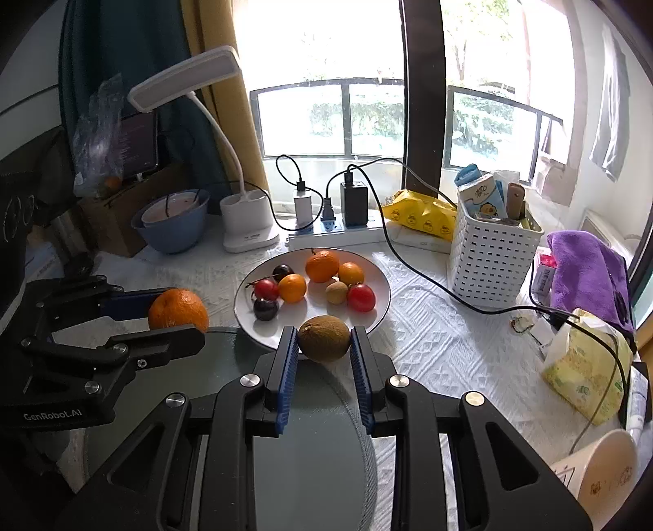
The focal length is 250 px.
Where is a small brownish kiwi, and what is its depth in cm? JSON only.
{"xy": [323, 338], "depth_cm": 10.9}
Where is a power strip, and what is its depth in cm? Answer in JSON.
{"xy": [323, 233], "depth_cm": 39.1}
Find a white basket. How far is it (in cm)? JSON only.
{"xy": [490, 257], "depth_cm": 22.9}
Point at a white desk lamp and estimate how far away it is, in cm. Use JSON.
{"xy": [250, 227], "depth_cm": 43.5}
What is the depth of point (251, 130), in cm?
38.0
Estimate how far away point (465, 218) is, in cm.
23.0
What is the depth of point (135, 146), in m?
0.425
